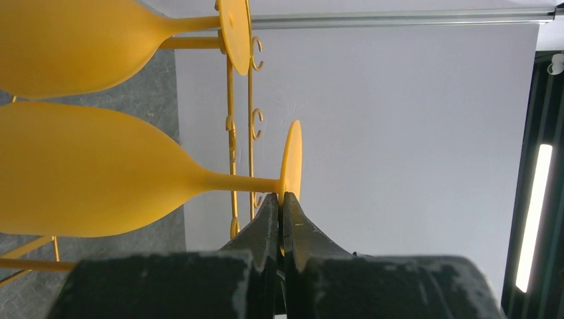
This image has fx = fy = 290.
sensor-to-spot at pixel <473, 162> distance: 30.4 inches
viewer distance to the spot at pixel <539, 135>: 82.8 inches
measured depth of the spot at pixel <495, 176>: 30.3 inches
distance camera to the spot at pixel <173, 183>: 5.8 inches
the spot at pixel <410, 40> distance from viewpoint: 29.3 inches
the spot at pixel <275, 63> z-depth: 31.3 inches
the spot at pixel <6, 244> distance from viewpoint: 14.6 inches
spatial distance the spot at pixel <539, 135> to the spot at pixel <495, 176>: 74.1 inches
